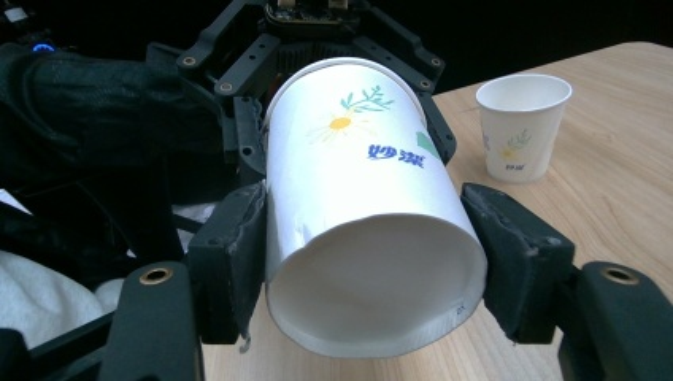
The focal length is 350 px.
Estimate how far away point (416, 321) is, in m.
0.086
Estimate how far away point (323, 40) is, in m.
0.175
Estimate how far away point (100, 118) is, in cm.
27.5
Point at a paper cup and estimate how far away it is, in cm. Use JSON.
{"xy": [376, 257], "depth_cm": 7.2}
